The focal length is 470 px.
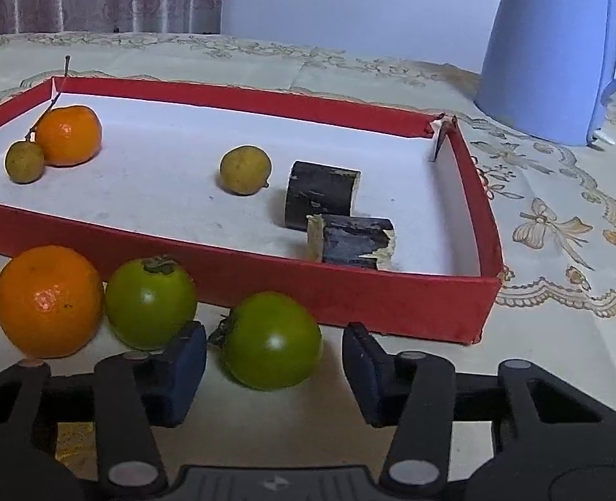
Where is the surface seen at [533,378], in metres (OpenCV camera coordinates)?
(0.044, 0.025, 0.084)

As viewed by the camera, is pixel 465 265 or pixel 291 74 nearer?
pixel 465 265

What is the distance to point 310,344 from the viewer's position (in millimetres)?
148

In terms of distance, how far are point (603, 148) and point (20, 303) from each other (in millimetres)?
541

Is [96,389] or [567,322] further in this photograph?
[567,322]

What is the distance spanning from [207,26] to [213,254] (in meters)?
1.344

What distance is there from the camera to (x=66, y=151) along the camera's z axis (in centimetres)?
26.5

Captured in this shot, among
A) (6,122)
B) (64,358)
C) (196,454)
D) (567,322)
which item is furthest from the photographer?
(6,122)

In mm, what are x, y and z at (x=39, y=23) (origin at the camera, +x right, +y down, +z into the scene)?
(-612, -515, 884)

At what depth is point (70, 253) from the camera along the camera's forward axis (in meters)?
0.164

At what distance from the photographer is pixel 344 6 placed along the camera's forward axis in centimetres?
110.3

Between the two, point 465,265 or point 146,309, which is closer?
point 146,309

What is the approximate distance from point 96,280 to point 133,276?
0.018 metres

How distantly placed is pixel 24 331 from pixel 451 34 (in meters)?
1.110

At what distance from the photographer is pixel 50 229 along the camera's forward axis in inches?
7.08

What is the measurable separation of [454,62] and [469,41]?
0.063 metres

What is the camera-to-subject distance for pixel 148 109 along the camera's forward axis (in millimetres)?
339

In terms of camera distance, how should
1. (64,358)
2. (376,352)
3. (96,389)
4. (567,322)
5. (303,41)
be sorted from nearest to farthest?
(96,389) < (376,352) < (64,358) < (567,322) < (303,41)

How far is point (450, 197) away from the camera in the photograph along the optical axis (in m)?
0.280

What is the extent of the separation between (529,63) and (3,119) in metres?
0.473

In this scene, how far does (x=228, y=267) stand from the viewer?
177 mm

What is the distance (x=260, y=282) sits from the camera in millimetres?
181

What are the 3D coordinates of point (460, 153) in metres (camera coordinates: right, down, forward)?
(0.096, -0.059, 0.285)
